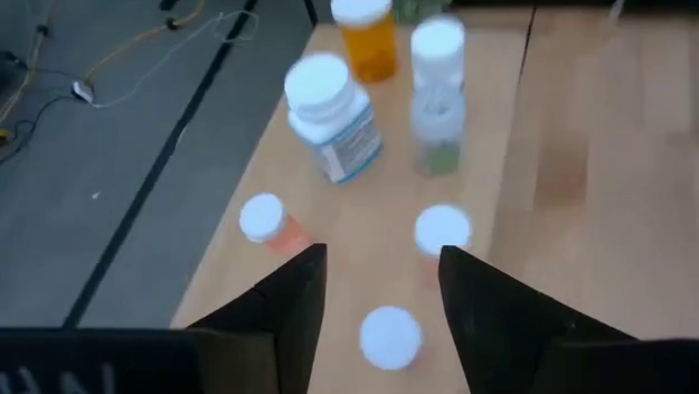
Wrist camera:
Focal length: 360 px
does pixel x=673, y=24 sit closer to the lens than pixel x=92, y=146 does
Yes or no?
Yes

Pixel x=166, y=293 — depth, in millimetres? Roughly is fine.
About 1052 millimetres

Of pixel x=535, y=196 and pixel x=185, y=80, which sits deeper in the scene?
Pixel x=185, y=80

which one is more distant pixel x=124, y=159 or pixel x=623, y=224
Pixel x=124, y=159

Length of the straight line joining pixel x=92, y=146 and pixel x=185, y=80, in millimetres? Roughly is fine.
About 464 millimetres

